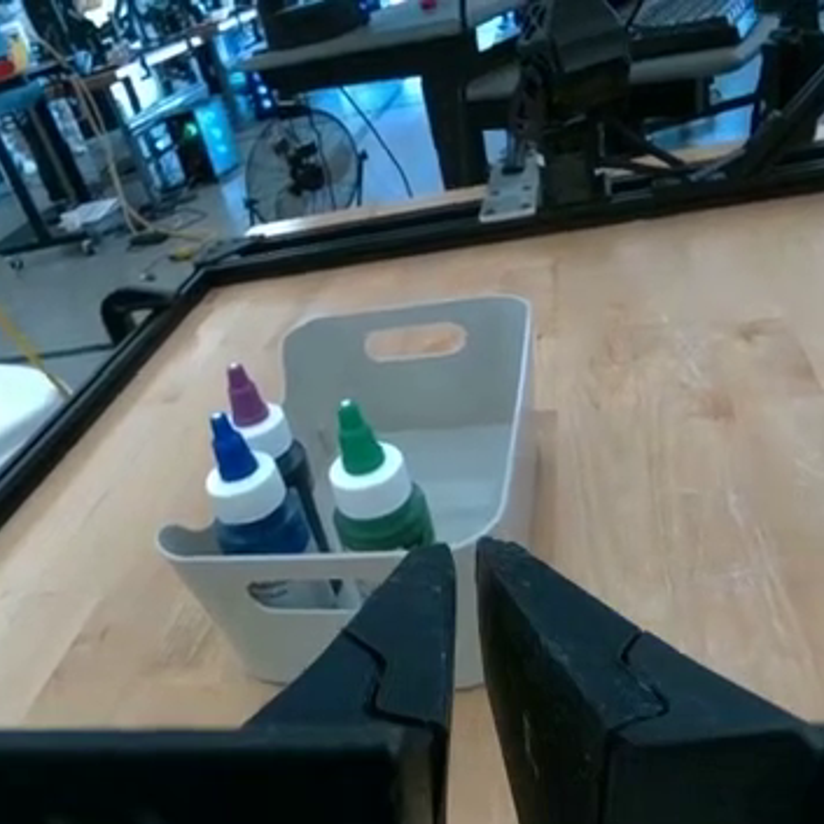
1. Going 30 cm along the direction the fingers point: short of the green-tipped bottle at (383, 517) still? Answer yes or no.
No
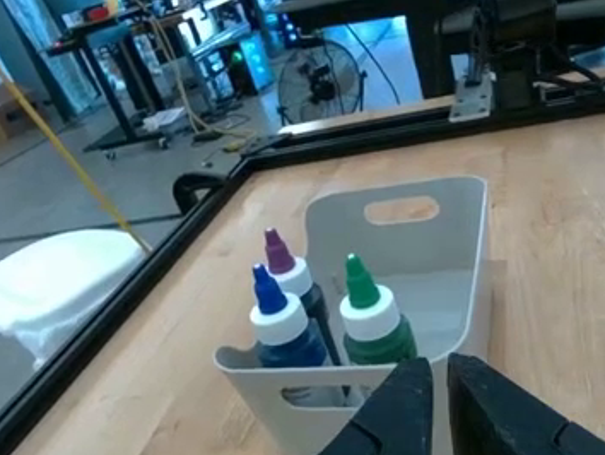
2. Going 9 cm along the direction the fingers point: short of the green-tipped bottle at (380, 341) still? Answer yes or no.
Yes
